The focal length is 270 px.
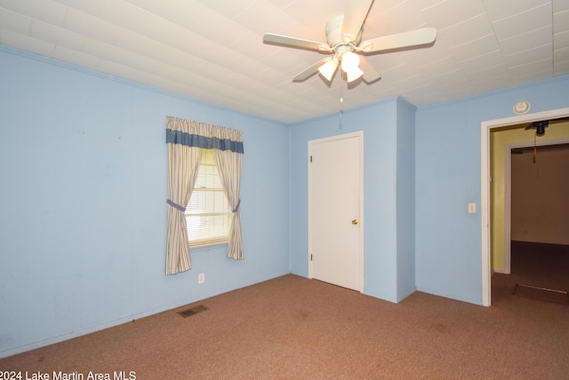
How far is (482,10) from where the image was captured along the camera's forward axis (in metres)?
1.80

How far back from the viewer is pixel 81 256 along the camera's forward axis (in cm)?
263

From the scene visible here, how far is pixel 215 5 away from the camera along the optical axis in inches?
70.3

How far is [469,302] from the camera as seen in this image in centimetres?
326

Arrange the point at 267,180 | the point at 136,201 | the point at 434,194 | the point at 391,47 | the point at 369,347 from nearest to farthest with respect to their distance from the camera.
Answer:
the point at 391,47 < the point at 369,347 < the point at 136,201 < the point at 434,194 < the point at 267,180

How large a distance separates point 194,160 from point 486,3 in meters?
3.02

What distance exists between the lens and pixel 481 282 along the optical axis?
3.20 meters

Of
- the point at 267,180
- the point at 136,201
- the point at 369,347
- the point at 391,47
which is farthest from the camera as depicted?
the point at 267,180

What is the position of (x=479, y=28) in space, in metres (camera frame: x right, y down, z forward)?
(1.44, -1.19, 1.99)

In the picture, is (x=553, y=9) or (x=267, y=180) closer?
(x=553, y=9)

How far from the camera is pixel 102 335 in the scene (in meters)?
2.62

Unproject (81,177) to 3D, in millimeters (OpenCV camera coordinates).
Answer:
(-1936, -121, 2654)

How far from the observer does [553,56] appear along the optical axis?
2346 mm

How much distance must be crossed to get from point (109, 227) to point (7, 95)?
4.46 ft

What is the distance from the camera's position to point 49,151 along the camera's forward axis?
8.20 ft

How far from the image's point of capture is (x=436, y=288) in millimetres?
3568

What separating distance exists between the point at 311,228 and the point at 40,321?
325cm

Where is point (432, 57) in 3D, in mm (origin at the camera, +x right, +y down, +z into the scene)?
(1318, -1171, 2391)

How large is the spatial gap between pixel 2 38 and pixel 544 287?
6.56 m

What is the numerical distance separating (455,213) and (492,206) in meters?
1.85

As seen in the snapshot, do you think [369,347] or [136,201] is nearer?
[369,347]

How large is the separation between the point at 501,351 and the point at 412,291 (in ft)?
4.73

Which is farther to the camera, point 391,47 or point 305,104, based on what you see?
point 305,104
